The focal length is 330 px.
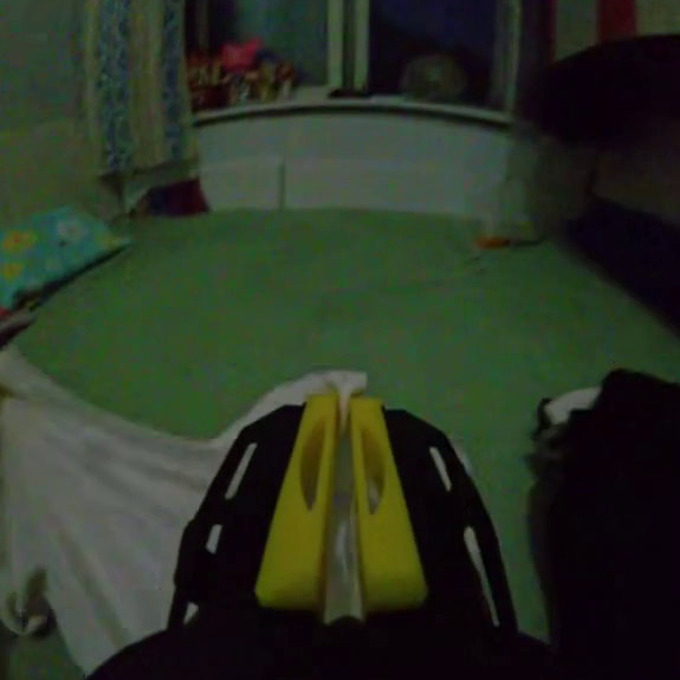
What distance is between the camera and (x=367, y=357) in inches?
19.12

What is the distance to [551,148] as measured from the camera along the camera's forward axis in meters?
1.17

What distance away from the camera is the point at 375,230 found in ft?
3.63

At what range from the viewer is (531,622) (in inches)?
6.96

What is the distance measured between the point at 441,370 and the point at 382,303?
0.22 metres

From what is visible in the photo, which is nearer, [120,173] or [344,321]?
[344,321]

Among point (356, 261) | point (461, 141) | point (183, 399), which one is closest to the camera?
point (183, 399)

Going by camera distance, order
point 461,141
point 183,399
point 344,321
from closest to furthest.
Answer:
point 183,399
point 344,321
point 461,141

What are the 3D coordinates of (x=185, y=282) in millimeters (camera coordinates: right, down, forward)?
(-366, -149, 756)

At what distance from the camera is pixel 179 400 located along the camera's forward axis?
16.19 inches

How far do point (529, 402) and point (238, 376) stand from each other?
0.41 meters

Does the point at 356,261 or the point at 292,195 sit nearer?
the point at 356,261

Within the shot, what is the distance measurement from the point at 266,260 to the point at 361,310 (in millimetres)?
364

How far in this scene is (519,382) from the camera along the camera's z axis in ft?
1.46

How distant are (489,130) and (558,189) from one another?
395mm

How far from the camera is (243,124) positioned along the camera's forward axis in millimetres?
1325

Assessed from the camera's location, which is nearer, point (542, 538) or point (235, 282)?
point (542, 538)

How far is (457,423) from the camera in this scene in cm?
37.4

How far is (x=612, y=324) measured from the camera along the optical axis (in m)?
0.64

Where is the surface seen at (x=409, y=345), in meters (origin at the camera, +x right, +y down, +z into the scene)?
(0.108, 0.008, 0.515)

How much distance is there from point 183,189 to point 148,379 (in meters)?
1.31

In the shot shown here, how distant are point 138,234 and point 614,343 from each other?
5.246 feet

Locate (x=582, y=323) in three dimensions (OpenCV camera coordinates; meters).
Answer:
(0.535, -0.062, 0.630)
